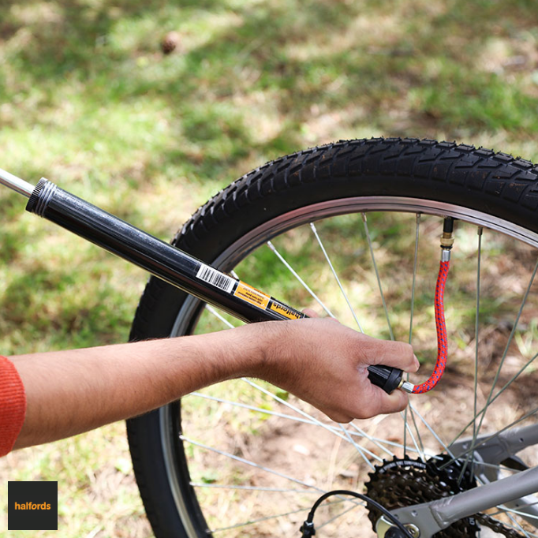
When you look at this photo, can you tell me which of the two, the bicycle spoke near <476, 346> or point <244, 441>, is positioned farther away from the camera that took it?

point <244, 441>

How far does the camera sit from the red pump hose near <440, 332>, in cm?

roughly 88.8 cm

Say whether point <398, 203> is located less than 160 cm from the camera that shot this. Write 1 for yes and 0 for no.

1

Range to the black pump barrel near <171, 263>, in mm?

roughly 842 mm

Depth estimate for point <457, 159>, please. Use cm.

roughly 83.6 cm

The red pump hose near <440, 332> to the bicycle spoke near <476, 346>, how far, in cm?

roughly 5.0 cm

